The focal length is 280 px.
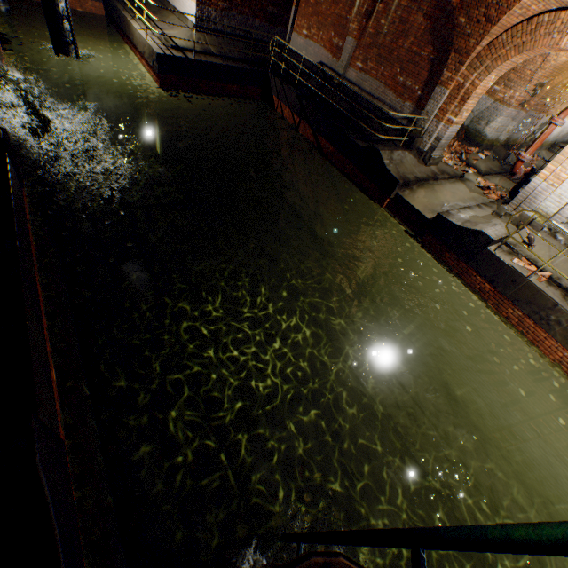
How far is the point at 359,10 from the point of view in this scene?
1110 cm

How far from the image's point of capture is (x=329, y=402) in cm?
928

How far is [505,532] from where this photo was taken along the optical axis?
117cm

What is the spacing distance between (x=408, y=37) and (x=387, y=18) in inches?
52.7

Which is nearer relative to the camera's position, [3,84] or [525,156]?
[3,84]

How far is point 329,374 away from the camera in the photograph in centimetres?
981

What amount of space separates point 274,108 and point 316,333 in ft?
35.9

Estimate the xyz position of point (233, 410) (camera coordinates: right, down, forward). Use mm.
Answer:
(-1451, 3660, 8219)

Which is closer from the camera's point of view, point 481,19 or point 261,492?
point 261,492

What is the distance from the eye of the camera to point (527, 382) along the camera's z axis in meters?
7.81

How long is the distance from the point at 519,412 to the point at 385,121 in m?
11.2

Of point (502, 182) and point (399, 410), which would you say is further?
point (502, 182)

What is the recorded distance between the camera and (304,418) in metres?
8.73

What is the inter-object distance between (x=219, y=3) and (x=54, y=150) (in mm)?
9784

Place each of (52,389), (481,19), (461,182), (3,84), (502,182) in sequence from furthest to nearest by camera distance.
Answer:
(502,182)
(461,182)
(481,19)
(3,84)
(52,389)

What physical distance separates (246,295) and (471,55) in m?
10.6

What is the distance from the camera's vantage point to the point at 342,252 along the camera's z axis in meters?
12.4

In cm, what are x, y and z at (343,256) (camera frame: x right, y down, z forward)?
(258, -122, 1242)

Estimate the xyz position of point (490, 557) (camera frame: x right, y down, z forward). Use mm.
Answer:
(5444, 7223, 7492)

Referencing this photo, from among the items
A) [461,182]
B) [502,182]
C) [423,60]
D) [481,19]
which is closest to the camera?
[481,19]

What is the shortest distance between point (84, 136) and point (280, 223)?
9986 millimetres

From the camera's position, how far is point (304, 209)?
13.8m

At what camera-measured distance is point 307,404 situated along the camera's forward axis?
896 centimetres
